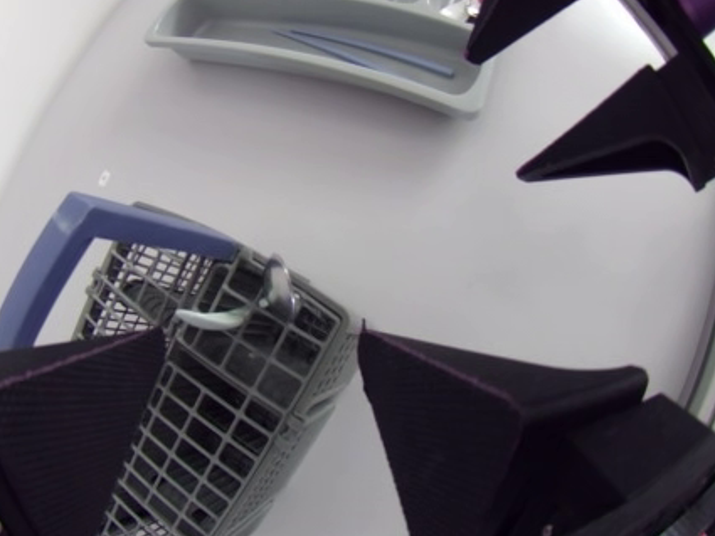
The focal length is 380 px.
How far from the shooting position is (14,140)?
40.9 cm

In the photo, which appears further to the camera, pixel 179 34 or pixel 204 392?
pixel 179 34

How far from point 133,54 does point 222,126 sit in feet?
0.79

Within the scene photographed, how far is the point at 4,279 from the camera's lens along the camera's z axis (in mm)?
381

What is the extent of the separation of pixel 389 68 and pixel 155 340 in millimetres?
307

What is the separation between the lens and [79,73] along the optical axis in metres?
0.43

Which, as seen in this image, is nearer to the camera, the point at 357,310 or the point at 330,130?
the point at 357,310

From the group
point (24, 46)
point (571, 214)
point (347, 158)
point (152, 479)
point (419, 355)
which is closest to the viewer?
point (419, 355)

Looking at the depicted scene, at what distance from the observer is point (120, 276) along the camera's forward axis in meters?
0.19

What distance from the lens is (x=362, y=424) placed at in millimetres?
262

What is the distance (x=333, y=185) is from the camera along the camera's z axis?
30.1cm

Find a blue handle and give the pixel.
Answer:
[46, 274]

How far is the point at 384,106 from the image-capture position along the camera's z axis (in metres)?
0.30

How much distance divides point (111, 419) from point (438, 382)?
0.07m

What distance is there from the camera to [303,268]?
0.29 metres

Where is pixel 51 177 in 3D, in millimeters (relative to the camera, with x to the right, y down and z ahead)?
(-417, -123, 391)

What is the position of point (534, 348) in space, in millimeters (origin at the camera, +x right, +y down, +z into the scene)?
(129, 58, 249)

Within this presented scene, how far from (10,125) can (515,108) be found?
70.0 centimetres
